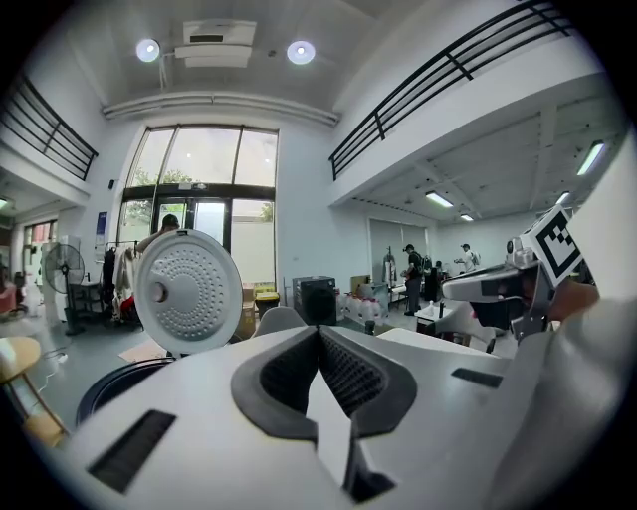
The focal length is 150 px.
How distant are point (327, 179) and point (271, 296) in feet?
11.768

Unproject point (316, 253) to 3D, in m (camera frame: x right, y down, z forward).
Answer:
(-0.060, -0.003, 3.982)

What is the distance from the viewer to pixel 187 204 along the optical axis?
3.055 metres

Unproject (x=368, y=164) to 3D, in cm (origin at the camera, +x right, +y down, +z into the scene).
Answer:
(95.9, -169.0, 257.6)

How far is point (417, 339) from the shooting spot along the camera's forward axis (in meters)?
0.722

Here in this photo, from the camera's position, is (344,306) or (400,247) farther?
(400,247)

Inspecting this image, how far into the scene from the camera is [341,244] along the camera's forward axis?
4.292m

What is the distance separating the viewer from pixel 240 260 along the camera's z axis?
3.519m

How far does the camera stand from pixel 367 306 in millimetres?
3154

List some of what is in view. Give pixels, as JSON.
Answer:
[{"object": "lid", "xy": [188, 291]}]

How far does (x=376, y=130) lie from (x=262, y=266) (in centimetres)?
422.4

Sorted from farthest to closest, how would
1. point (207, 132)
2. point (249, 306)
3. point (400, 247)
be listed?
point (400, 247) → point (207, 132) → point (249, 306)

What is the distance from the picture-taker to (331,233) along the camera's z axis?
4204 millimetres

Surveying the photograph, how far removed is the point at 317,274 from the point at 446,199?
12.703ft

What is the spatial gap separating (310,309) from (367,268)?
2591 mm

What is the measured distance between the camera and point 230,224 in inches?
136.62

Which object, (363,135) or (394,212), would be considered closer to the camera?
(363,135)

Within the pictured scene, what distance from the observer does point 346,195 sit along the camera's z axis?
3.438 m
